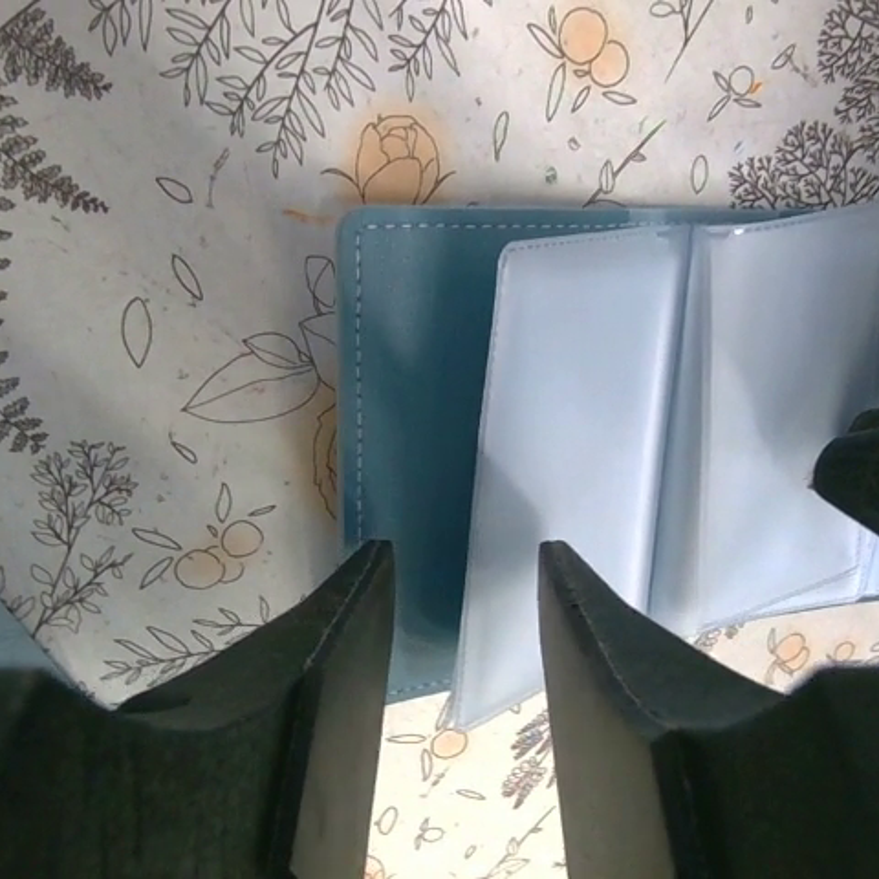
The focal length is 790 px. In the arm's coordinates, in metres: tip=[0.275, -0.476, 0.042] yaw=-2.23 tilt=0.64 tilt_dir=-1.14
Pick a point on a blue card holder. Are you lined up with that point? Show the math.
Blue card holder: pixel (420, 255)
Going straight down, the gripper lands at: (446, 518)
Offset right in the image ≈ -0.005 m
Offset up in the image ≈ 0.053 m
Image right, in the arm's axes = (cos(yaw), sin(yaw)) = (cos(-2.23), sin(-2.23)) = (-0.612, -0.790)
Image up, in the arm's axes = (-sin(yaw), cos(yaw)) = (0.790, -0.612)
Move = offset right · image right + offset up · image up = -0.005 · (-0.612, -0.790) + 0.053 · (0.790, -0.612) = (0.045, -0.028) m
Target = tip + move = (0.275, -0.476) + (0.045, -0.028) = (0.320, -0.504) m
Length of the move = √(0.045² + (-0.028)²) = 0.053 m
Lined up (within 0.02 m)? 0.053 ≥ 0.02, so no
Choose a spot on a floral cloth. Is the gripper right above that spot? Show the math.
Floral cloth: pixel (32, 187)
Going straight down, the gripper lands at: (446, 518)
Offset right in the image ≈ -0.068 m
Offset up in the image ≈ 0.065 m
Image right, in the arm's axes = (cos(yaw), sin(yaw)) = (cos(-2.23), sin(-2.23)) = (-0.612, -0.790)
Image up, in the arm's axes = (-sin(yaw), cos(yaw)) = (0.790, -0.612)
Move = offset right · image right + offset up · image up = -0.068 · (-0.612, -0.790) + 0.065 · (0.790, -0.612) = (0.093, 0.014) m
Target = tip + move = (0.275, -0.476) + (0.093, 0.014) = (0.368, -0.462) m
Length of the move = √(0.093² + 0.014²) = 0.094 m
Lined up (within 0.02 m)? 0.094 ≥ 0.02, so no
